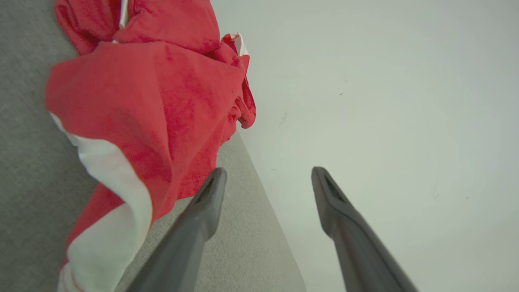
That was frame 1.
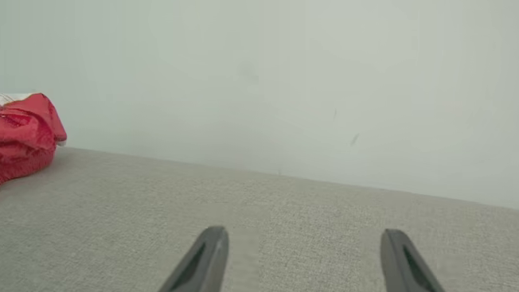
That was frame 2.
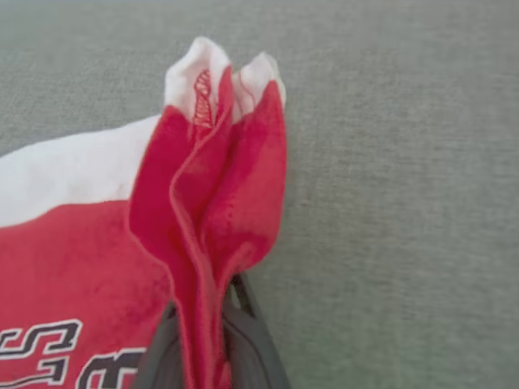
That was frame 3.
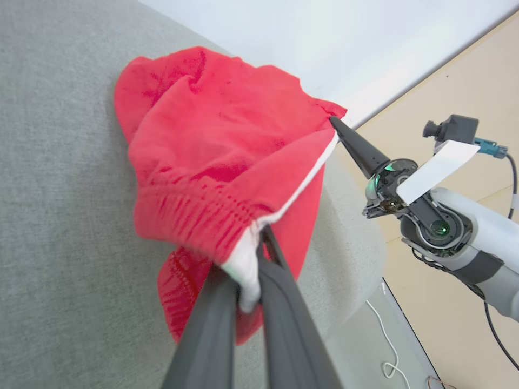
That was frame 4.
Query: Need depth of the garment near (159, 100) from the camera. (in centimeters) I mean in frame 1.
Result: 12.6cm
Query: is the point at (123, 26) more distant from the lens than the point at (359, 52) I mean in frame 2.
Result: yep
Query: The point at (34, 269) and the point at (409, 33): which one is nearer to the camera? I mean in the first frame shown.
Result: the point at (34, 269)
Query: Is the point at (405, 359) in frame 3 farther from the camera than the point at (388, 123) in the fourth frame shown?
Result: nope
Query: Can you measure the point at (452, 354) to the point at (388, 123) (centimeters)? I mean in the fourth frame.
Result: 117.6cm
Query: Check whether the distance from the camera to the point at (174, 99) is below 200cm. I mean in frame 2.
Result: yep
